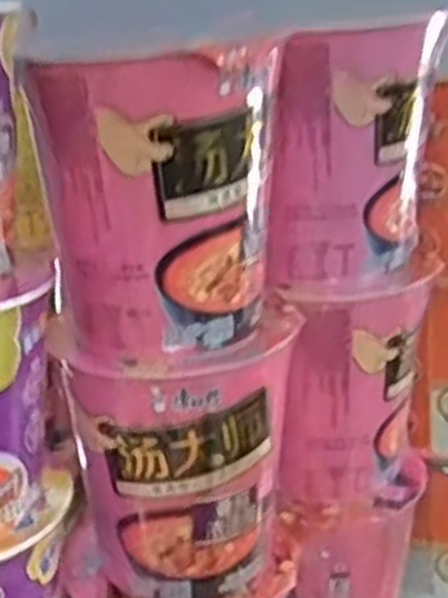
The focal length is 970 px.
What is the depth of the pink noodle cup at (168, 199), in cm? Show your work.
Edges: (151, 54), (153, 360)
True span ≈ 12.3 cm
Span in the image = √((153 - 151)² + (360 - 54)²) = 306 px
Depth = focal length · true span / span in the image = 970 · 12.3 / 306 = 39.0 cm
